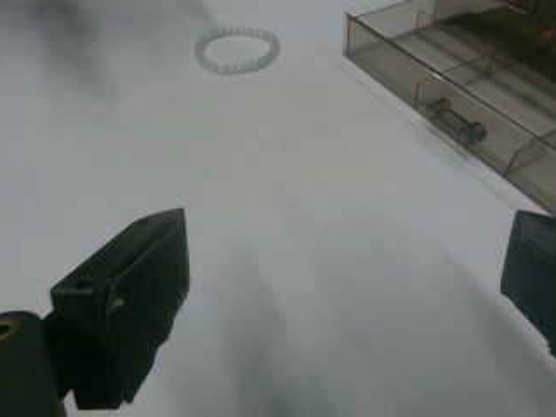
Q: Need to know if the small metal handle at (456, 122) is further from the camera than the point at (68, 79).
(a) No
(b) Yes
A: (a)
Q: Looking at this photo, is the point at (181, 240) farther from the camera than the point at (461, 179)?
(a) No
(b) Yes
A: (a)
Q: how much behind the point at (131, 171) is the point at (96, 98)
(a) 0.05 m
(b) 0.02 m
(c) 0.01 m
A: (a)
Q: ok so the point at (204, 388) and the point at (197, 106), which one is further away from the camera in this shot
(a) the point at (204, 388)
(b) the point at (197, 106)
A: (b)
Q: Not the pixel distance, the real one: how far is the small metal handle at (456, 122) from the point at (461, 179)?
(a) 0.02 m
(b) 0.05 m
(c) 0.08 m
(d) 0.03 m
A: (d)
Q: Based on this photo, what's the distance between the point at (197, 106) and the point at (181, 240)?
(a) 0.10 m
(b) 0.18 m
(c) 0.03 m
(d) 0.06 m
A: (b)
